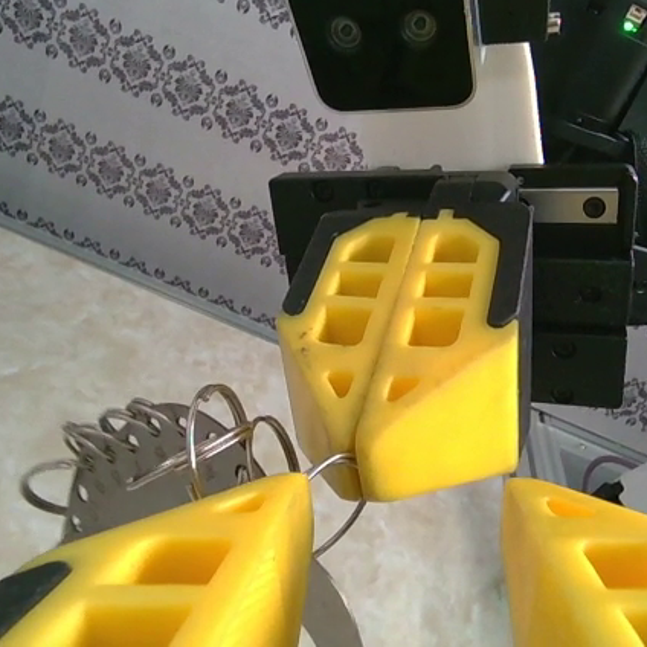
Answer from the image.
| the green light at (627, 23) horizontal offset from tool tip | right 0.075 meters |
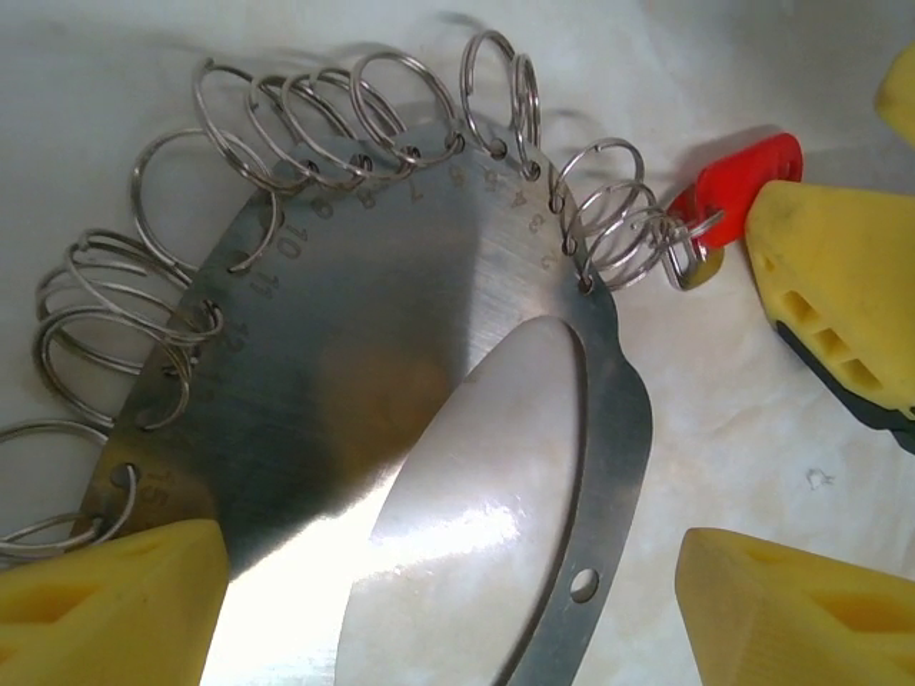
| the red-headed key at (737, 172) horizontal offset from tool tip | right 0.071 meters |
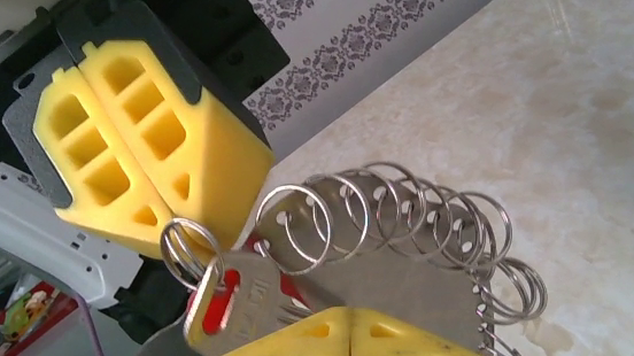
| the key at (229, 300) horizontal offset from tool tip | left 0.030 meters |
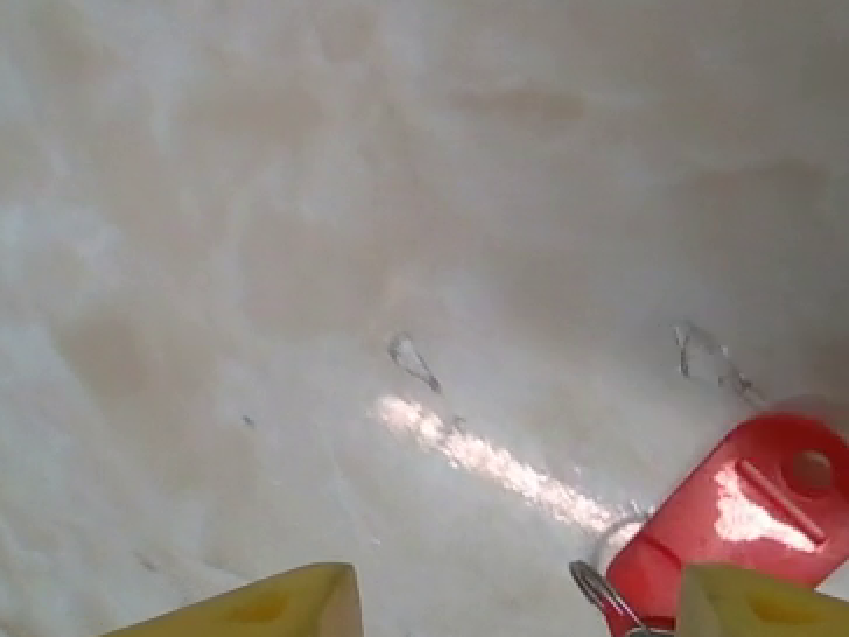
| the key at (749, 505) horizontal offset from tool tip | right 0.033 meters |
